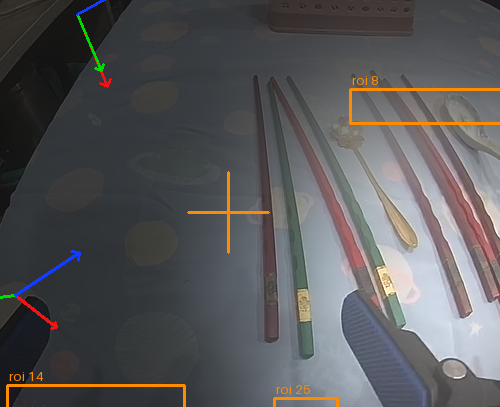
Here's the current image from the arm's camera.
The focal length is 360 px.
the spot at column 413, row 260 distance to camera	8.4 inches
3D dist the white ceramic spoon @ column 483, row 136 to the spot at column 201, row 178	9.9 inches
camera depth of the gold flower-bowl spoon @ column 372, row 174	10.1 inches
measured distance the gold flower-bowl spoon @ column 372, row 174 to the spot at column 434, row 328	4.7 inches
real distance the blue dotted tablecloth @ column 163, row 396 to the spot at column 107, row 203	5.6 inches
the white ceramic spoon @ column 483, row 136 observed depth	10.6 inches
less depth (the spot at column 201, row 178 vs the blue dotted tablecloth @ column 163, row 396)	the blue dotted tablecloth @ column 163, row 396
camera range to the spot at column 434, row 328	7.3 inches
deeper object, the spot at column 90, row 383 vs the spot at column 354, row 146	the spot at column 354, row 146
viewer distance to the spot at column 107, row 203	9.7 inches
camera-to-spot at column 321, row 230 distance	9.0 inches
